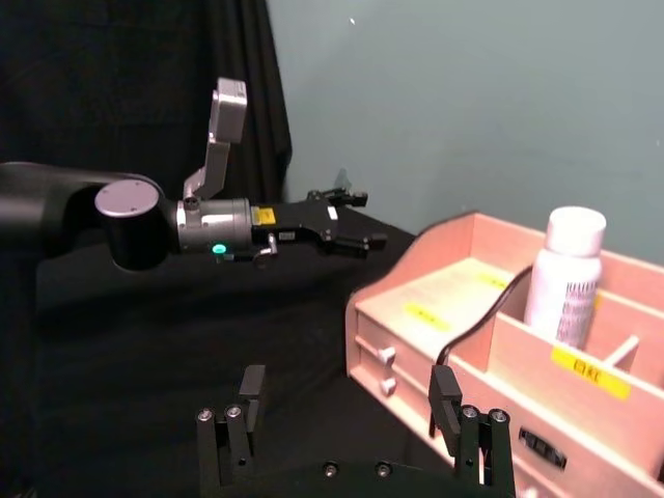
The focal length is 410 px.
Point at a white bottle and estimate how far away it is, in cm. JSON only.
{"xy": [568, 265], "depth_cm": 28.3}
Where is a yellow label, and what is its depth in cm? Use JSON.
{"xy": [568, 360], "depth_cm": 28.6}
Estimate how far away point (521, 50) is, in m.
0.52
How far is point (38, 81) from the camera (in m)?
0.77
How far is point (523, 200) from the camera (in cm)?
57.3
